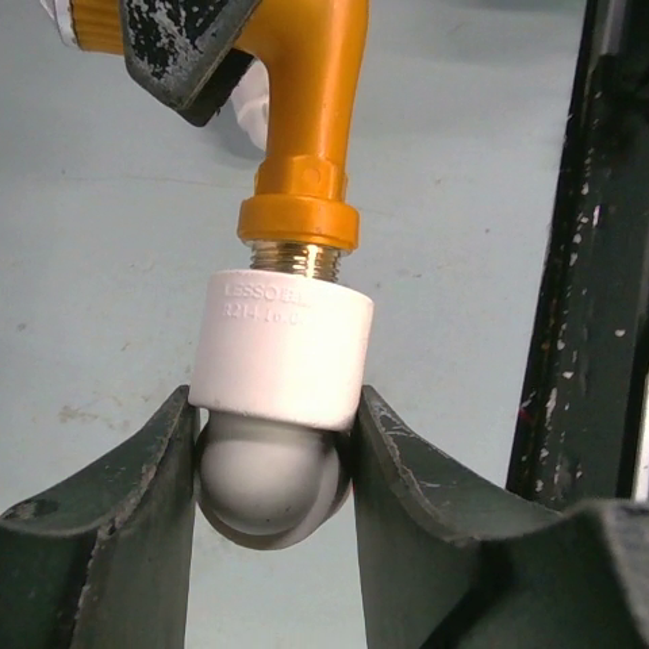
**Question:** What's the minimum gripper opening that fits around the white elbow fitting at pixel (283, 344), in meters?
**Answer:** ~0.035 meters

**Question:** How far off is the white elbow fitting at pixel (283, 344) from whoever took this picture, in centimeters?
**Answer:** ~11.7 centimeters

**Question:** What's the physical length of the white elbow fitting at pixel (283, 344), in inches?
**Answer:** ~2.3 inches

